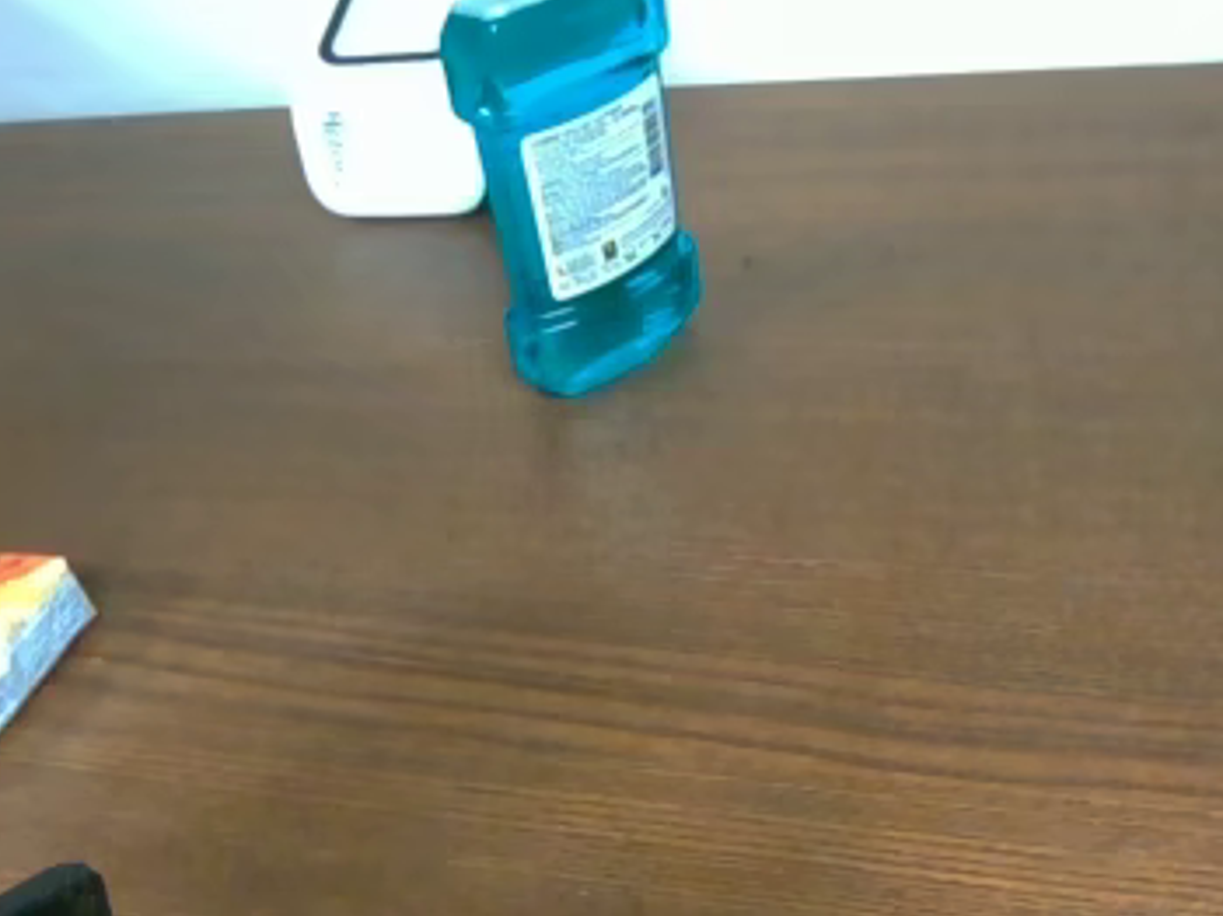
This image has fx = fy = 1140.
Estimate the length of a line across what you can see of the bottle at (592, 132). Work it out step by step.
Physical span: about 6.0 cm
Edge pixels: (482, 147), (662, 123)
Span in pixels = sqrt((662 - 482)^2 + (147 - 123)^2) = 182 px
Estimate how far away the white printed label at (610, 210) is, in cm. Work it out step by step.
Physical span: about 5.4 cm
Edge pixels: (589, 113), (623, 270)
Span in pixels = sqrt((623 - 589)^2 + (270 - 113)^2) = 161 px
Depth = focal length * physical span / span in pixels = 1140 * 5.4 / 161 = 38.2 cm
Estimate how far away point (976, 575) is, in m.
0.317
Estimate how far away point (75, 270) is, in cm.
53.6
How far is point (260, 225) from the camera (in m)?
0.547
